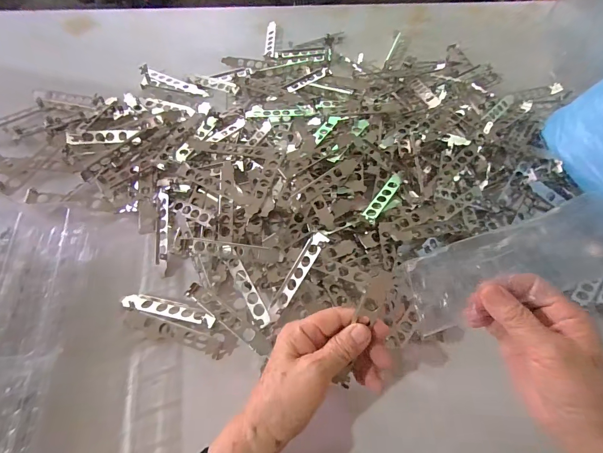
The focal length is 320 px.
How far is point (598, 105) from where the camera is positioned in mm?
428

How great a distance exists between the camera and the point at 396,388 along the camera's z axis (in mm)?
357

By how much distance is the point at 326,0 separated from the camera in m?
1.204

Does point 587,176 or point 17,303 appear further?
point 587,176

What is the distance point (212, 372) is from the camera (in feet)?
1.152

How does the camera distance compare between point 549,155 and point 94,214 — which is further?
point 549,155

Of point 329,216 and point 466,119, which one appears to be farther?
point 466,119

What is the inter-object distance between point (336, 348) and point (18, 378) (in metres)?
0.303

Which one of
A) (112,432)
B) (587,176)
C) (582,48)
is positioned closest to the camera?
(112,432)

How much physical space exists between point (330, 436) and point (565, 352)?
21.9cm

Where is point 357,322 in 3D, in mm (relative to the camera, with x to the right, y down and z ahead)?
(51, 87, 292)

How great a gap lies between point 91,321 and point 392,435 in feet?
1.125

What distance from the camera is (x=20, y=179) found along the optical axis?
463mm

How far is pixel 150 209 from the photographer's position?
0.434 meters

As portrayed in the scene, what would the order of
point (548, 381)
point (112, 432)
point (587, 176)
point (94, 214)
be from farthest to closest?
1. point (587, 176)
2. point (94, 214)
3. point (112, 432)
4. point (548, 381)

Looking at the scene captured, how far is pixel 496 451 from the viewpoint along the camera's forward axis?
0.318 metres

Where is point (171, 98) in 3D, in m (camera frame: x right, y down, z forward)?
(-0.223, -0.220, 0.556)

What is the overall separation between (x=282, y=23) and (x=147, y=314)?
2.033 feet

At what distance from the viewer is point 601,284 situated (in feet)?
1.353

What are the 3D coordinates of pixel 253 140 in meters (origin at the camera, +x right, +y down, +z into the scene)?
(-0.071, -0.126, 0.475)

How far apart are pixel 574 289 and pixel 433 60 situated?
0.468 meters

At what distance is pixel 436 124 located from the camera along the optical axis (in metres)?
0.505

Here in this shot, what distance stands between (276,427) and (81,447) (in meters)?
0.202
